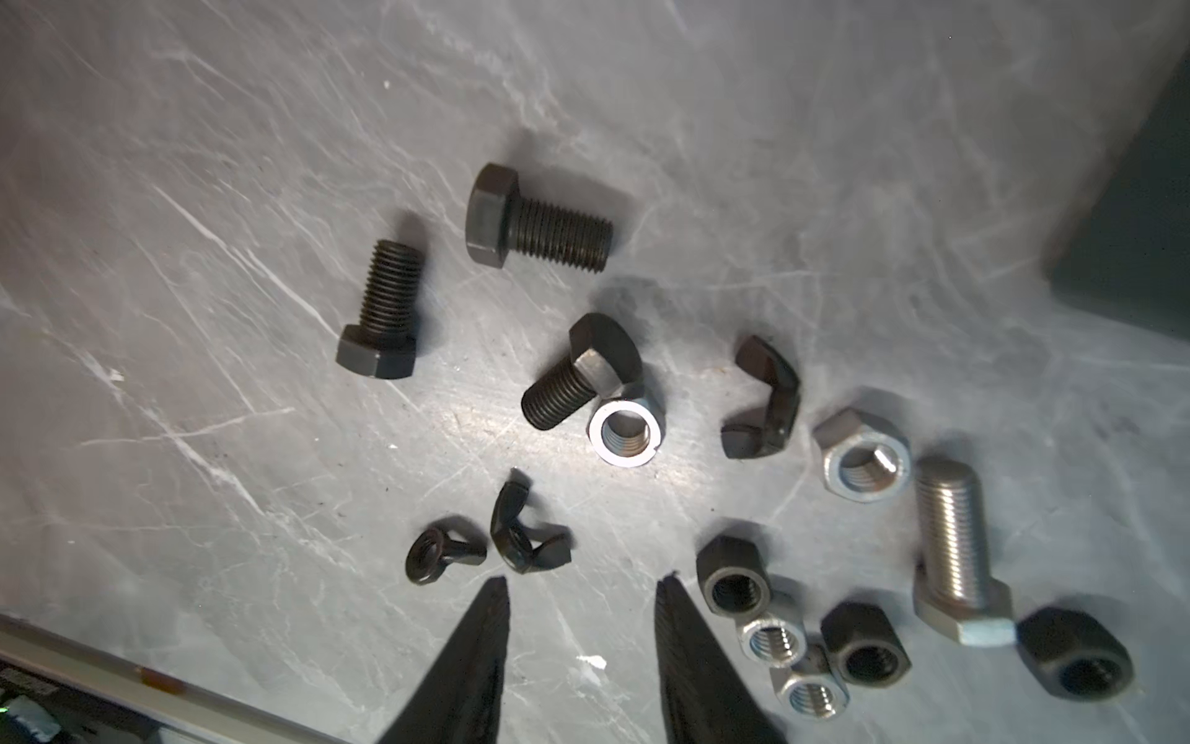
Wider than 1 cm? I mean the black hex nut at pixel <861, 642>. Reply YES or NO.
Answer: YES
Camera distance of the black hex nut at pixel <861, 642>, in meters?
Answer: 0.145 m
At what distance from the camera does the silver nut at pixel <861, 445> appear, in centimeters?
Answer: 13.5 cm
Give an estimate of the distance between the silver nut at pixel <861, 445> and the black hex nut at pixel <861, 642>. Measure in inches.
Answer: 2.6 in
